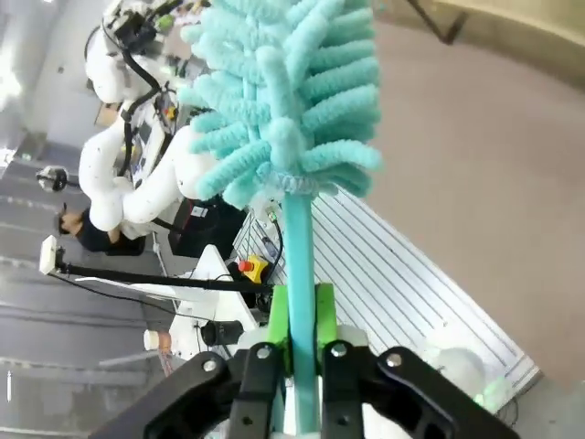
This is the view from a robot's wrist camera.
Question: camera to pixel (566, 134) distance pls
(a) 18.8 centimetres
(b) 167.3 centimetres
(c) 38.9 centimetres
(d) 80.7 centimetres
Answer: c

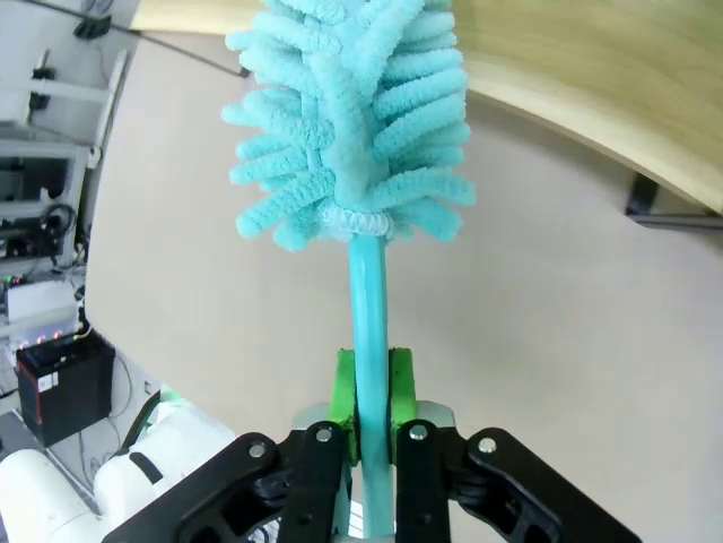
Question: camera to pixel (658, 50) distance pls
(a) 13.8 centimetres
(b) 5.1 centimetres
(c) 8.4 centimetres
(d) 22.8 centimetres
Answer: a

